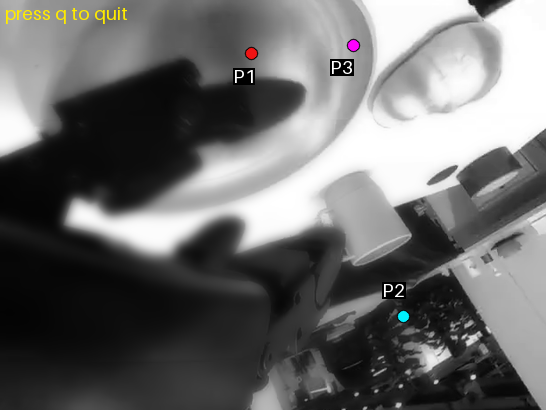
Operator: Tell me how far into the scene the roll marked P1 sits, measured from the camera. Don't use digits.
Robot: Seventeen centimetres.
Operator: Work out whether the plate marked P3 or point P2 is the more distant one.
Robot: Point P2.
